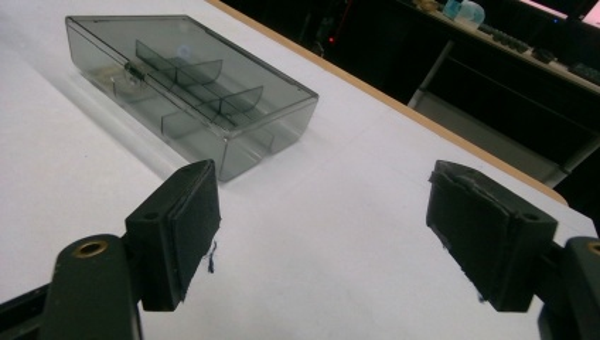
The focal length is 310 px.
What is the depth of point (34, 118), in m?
0.218
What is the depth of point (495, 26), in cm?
154.8
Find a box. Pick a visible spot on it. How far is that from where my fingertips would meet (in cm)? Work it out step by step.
Where the fingertips would meet: pixel (323, 193), depth: about 11.2 cm
Box: pixel (225, 109), depth: about 27.2 cm
Forward = object depth - fingertip depth = 27.2 - 11.2 = 16.0 cm
Right of the fingertips: about -7.4 cm
Down from the fingertips: about -6.2 cm
Total distance = sqrt(forward^2 + right^2 + down^2) = sqrt(16.0^2 + (-7.4)^2 + (-6.2)^2) = 18.7 cm
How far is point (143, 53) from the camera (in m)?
0.300
